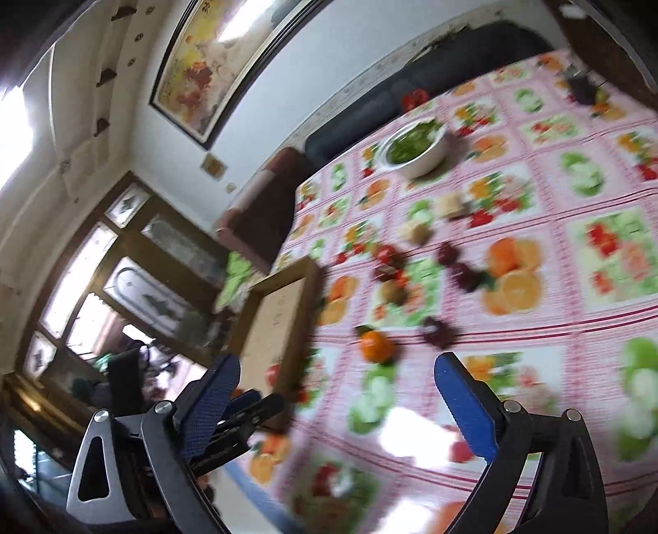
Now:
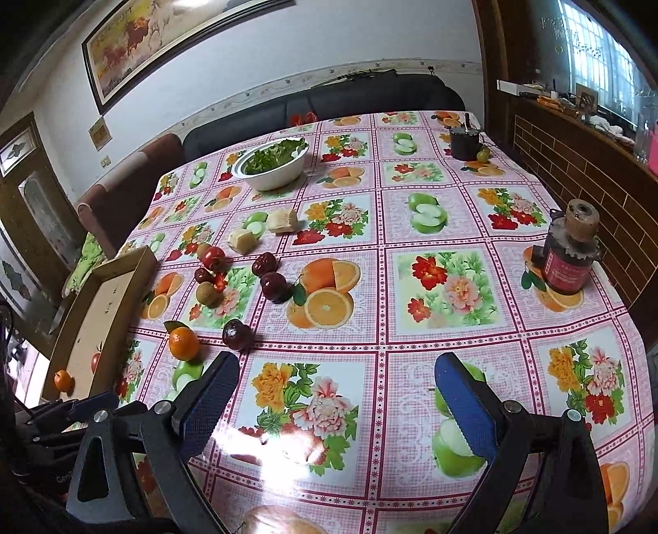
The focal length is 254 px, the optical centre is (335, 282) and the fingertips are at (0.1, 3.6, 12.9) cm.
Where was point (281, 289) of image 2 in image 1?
[473, 276]
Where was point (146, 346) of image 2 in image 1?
[328, 353]
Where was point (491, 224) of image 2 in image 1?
[639, 176]
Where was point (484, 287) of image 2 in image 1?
[652, 249]
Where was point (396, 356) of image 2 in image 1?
[590, 335]
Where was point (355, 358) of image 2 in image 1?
[553, 342]
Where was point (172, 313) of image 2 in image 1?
[353, 316]
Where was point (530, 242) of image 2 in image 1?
out of view
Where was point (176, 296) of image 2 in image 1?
[354, 299]
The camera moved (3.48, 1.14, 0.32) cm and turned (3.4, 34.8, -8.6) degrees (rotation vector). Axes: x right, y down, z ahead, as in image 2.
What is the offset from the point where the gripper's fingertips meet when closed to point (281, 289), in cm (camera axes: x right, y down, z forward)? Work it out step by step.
Same point in image 1: (473, 276)
Lens distortion: too large to triangulate
Depth ≈ 24.4 cm
Right of the camera = (x - centre x) · depth / focal length = (281 - 335) · 24.4 / 254 = -5.2 cm
Down from the camera = (y - centre y) · depth / focal length = (289 - 282) · 24.4 / 254 = 0.7 cm
Offset = (right, down, depth) - fingertips = (-5.2, 0.7, 24.4) - (0.1, 3.6, 12.9) = (-5.3, -2.9, 11.5) cm
Would closing now pinch that exact spot? no
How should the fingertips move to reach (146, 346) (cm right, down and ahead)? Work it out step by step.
Same point in image 1: (328, 353)
Lens distortion: too large to triangulate
Depth ≈ 24.3 cm
Right of the camera ≈ -23.6 cm
Down from the camera ≈ 8.0 cm
Offset = (right, down, depth) - fingertips = (-23.6, 8.0, 24.3) - (0.1, 3.6, 12.9) = (-23.7, 4.4, 11.4) cm
Would closing now pinch that exact spot? no
